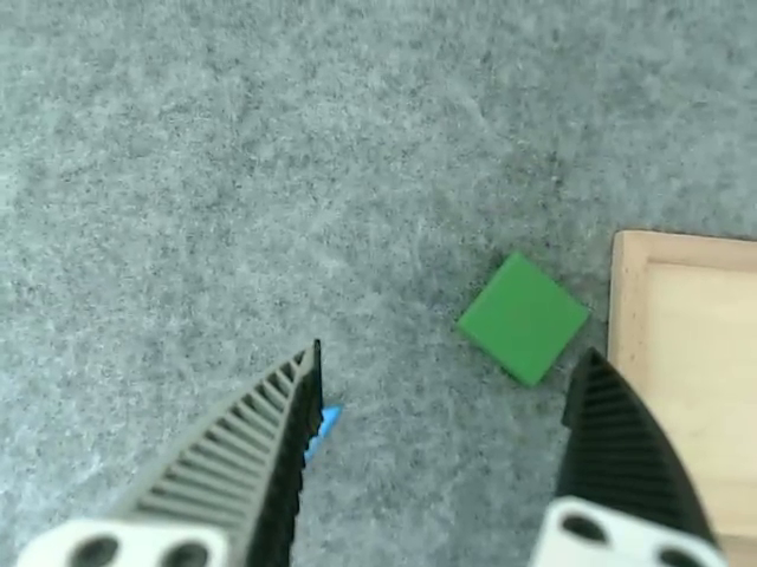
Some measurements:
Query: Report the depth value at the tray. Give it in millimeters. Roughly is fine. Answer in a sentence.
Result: The depth is 180mm.
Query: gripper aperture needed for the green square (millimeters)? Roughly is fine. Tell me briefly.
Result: Roughly 34mm.
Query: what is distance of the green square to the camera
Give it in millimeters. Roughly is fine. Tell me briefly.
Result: 179mm or so.
